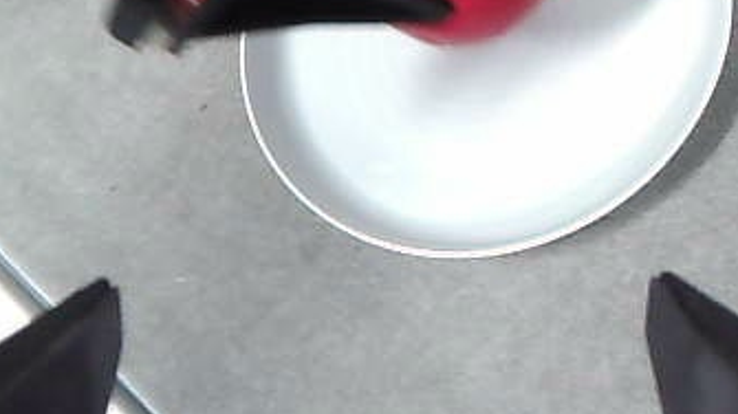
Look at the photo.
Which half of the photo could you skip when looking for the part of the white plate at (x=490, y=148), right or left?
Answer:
Left.
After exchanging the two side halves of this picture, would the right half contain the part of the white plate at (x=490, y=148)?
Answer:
No.
